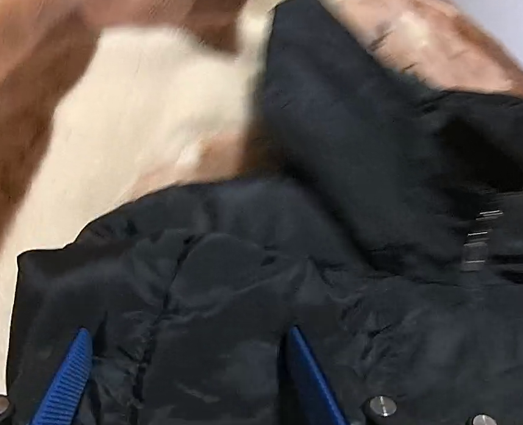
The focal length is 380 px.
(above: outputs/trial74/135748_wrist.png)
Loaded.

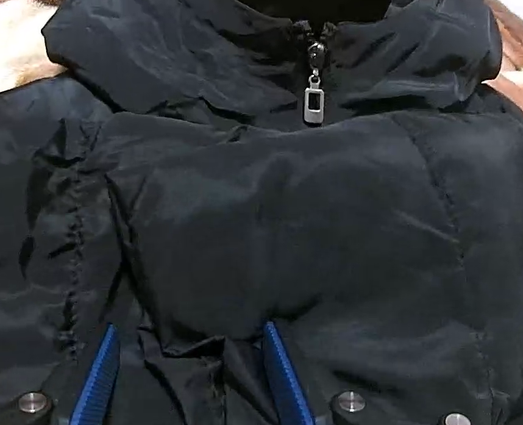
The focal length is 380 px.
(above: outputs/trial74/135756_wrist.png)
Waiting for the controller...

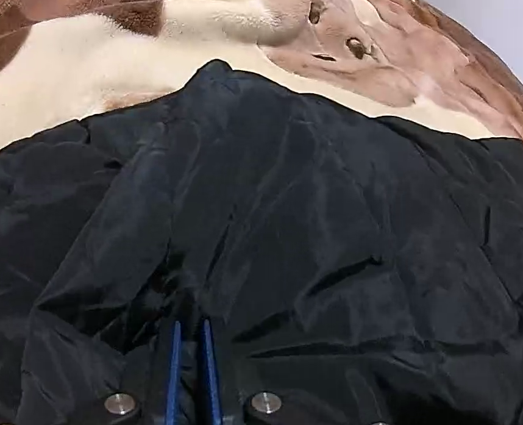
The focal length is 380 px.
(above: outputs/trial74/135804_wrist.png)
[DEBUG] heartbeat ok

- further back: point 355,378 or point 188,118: point 188,118
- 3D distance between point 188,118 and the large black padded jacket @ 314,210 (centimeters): 6.3
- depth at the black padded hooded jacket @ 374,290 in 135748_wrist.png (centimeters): 15.2
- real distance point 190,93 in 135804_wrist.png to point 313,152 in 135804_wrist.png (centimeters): 6.0
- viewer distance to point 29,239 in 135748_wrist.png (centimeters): 16.3
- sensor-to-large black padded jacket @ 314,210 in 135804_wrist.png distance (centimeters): 13.9
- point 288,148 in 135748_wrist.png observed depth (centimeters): 19.9
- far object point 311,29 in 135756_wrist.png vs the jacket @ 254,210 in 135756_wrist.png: point 311,29 in 135756_wrist.png
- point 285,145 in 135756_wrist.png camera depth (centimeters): 11.8
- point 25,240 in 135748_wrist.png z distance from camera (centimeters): 16.1
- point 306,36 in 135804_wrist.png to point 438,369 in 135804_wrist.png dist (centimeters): 39.9
